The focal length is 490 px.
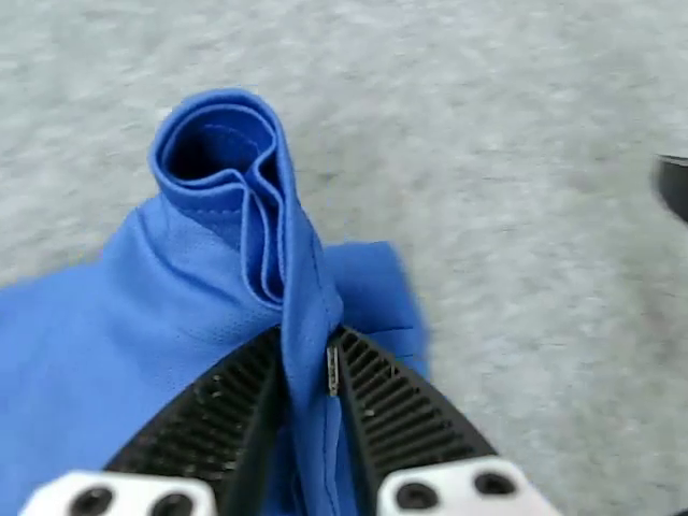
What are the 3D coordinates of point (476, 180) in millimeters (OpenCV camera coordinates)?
(84, -42, 286)

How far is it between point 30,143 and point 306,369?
201 millimetres

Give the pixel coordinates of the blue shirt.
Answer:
(215, 203)

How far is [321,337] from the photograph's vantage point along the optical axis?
0.128 m

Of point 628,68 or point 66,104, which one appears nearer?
point 66,104

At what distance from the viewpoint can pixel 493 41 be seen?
1.069 feet

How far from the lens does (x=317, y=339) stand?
0.416 feet

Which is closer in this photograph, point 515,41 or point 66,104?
point 66,104

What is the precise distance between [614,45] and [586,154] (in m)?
0.098

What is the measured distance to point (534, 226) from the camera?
11.18 inches

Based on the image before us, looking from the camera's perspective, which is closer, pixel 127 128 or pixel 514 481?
pixel 514 481

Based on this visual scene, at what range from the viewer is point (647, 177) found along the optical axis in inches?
12.52

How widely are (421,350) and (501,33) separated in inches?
8.96

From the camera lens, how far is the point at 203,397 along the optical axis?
0.316 ft

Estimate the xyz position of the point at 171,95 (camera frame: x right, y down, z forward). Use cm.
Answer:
(-8.6, -8.4, 26.2)

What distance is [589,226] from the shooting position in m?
0.295

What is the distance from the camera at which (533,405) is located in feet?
0.804

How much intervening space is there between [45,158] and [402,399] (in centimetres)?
22.3
